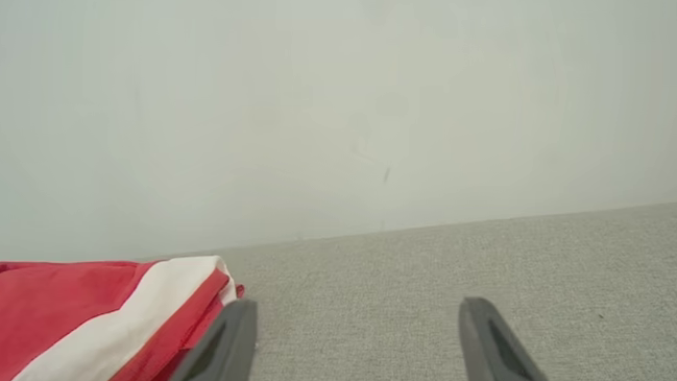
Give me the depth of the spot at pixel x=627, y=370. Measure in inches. 8.6 inches
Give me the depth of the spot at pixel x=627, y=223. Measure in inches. 14.1 inches
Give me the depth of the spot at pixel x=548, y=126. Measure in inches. 20.3 inches
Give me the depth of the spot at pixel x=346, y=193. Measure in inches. 22.8 inches
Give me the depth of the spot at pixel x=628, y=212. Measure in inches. 15.0 inches
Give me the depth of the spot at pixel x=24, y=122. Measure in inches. 24.4 inches
